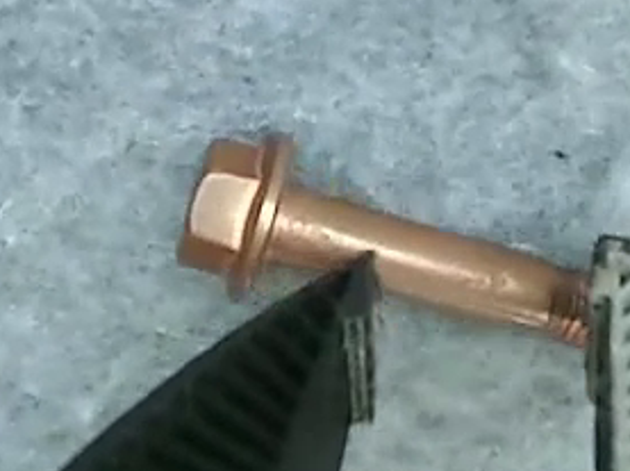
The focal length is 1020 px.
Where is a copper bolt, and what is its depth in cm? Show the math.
Pixel: (380, 251)
Edge pixels: (189, 204), (535, 256)
Apparent size = √((535 − 189)² + (256 − 204)²) = 350 px
Actual size ≈ 3.6 cm
Depth = focal length × actual size / apparent size = 1020 × 3.6 / 350 = 10.5 cm
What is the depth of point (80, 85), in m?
0.10
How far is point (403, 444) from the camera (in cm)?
12.6
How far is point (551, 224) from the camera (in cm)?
10.3
